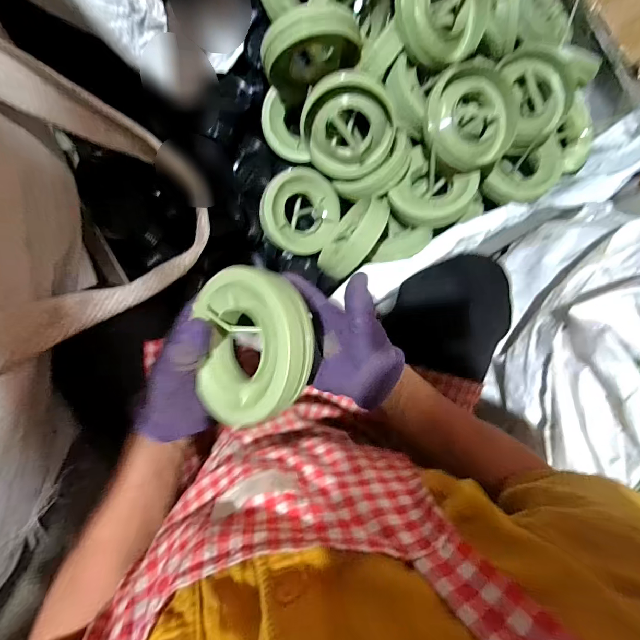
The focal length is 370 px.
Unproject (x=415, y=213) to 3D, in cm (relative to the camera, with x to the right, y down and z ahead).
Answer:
(14.7, -16.4, 56.2)

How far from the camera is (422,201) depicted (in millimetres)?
555

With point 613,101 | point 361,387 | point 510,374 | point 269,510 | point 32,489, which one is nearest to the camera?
point 269,510

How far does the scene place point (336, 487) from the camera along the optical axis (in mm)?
268

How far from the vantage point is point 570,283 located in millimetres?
540

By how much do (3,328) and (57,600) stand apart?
9.04 inches

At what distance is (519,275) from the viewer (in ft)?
2.17

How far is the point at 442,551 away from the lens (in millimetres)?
199

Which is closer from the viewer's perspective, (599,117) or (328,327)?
(328,327)

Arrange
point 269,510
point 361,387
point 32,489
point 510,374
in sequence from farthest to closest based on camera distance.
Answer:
point 510,374 → point 32,489 → point 361,387 → point 269,510

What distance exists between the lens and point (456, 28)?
51.6cm

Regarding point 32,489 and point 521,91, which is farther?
point 521,91

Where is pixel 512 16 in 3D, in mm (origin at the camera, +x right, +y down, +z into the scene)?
(307, -482, 583)

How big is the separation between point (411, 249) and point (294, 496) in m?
0.46

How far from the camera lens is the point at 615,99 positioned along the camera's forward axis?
68.6 cm

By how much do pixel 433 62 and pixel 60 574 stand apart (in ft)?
2.30

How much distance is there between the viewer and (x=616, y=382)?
44.7cm

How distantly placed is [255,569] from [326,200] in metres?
0.53

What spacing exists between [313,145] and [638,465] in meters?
0.61

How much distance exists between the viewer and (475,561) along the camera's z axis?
0.617 feet

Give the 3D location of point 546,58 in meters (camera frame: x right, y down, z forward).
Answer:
(0.344, -0.396, 0.555)

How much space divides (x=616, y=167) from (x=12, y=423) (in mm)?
907

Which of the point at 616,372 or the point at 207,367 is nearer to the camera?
the point at 207,367
